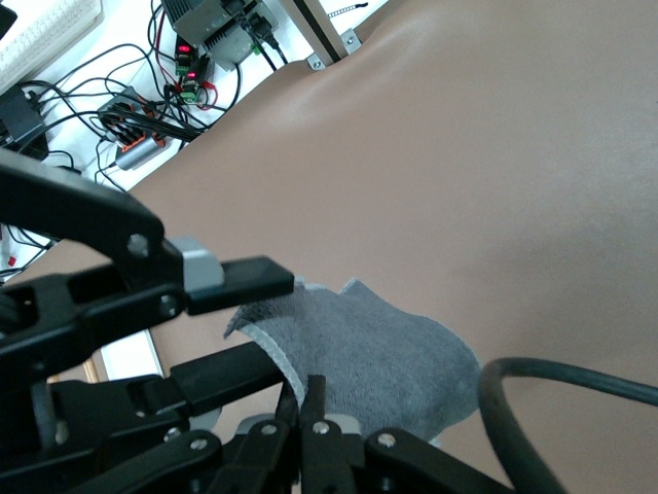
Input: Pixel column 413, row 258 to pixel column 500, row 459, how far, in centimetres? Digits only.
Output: 41.9
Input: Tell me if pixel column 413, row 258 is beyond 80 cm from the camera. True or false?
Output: false
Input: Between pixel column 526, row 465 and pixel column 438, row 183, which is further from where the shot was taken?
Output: pixel column 438, row 183
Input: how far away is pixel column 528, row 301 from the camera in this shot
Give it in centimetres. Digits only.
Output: 45.6
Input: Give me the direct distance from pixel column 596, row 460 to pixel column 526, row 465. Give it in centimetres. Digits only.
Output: 43.3
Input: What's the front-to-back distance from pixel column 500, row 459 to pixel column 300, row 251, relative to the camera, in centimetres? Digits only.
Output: 47.3
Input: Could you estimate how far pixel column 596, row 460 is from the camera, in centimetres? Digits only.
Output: 41.3
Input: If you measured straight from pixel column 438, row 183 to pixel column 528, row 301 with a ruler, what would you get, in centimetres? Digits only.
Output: 17.8
